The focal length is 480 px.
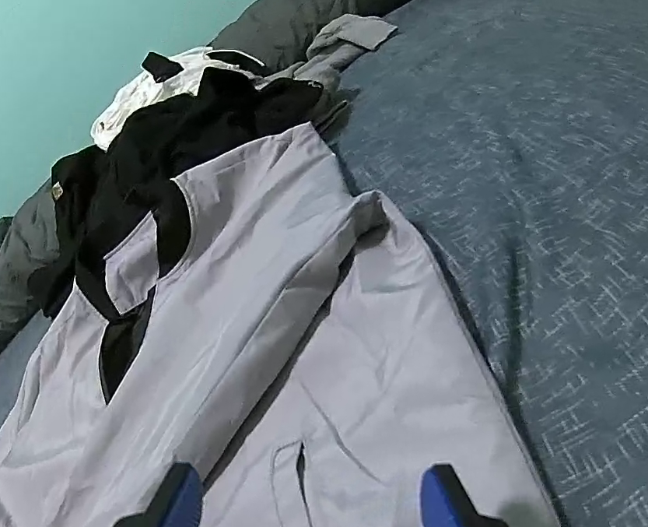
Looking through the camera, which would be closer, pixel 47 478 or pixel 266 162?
pixel 47 478

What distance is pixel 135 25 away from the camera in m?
1.06

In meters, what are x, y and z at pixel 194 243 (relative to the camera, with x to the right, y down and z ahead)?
(-0.137, -0.024, 0.494)

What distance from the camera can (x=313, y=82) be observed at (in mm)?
554

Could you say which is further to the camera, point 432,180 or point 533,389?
point 432,180

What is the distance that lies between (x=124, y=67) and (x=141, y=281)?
0.86m

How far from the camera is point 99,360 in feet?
1.48

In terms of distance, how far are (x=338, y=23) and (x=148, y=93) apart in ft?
1.12

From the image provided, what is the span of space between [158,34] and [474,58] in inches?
36.42

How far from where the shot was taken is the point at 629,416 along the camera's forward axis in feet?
0.46

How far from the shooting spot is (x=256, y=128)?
53.0cm

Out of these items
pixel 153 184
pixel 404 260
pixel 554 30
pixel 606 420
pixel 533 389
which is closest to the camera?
pixel 606 420

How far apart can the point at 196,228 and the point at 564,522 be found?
1.456 ft

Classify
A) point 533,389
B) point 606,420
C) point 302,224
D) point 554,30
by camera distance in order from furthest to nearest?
point 554,30
point 302,224
point 533,389
point 606,420

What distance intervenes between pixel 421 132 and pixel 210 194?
226mm

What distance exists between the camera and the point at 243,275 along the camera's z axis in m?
0.35

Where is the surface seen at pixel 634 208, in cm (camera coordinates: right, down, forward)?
(16.0, -3.6, 21.0)

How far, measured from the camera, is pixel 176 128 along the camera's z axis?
55.6 cm

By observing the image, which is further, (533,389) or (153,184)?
(153,184)

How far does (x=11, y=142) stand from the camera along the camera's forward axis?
1117 millimetres

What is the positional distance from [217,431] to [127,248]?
13.66 inches

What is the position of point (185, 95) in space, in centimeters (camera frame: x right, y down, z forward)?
(-18.9, -24.2, 62.5)

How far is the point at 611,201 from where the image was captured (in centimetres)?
22.4
